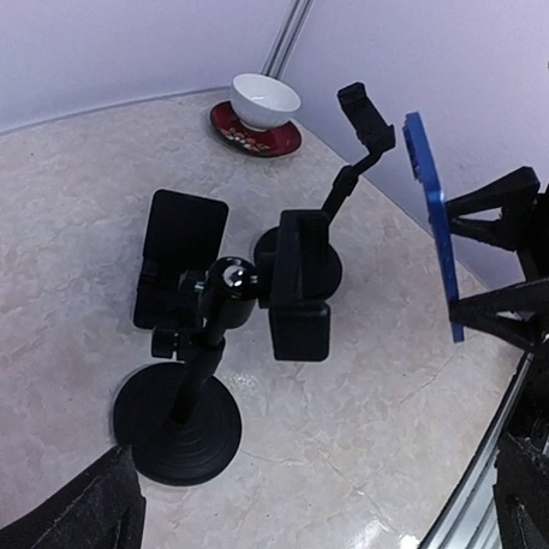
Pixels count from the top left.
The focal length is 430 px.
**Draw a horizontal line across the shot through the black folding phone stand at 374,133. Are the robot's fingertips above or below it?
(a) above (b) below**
(b)

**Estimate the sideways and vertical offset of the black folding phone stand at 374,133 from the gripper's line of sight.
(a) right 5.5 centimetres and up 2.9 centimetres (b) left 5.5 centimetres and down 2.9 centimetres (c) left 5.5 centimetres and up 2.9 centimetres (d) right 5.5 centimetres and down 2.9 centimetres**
(a)

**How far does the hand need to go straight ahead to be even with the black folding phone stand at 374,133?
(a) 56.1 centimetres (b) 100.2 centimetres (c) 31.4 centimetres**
(c)

